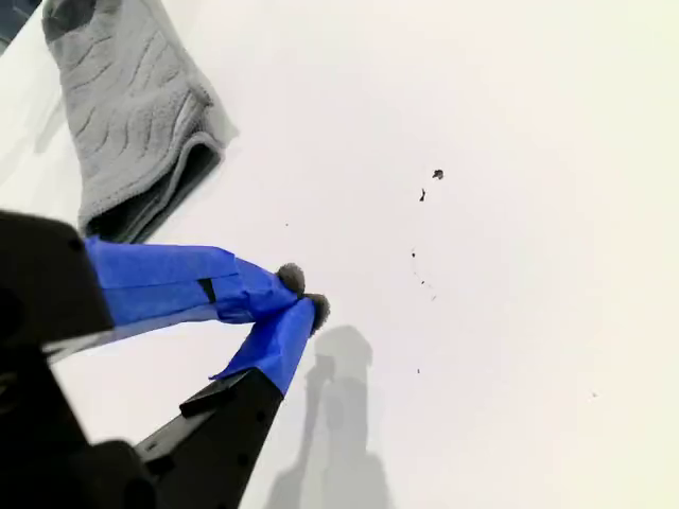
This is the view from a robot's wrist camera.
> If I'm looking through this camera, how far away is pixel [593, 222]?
13.1cm
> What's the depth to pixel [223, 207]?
21.6cm
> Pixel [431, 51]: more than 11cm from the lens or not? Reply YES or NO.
YES
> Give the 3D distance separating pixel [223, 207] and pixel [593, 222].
14.9cm
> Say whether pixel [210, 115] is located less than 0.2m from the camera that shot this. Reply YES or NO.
NO
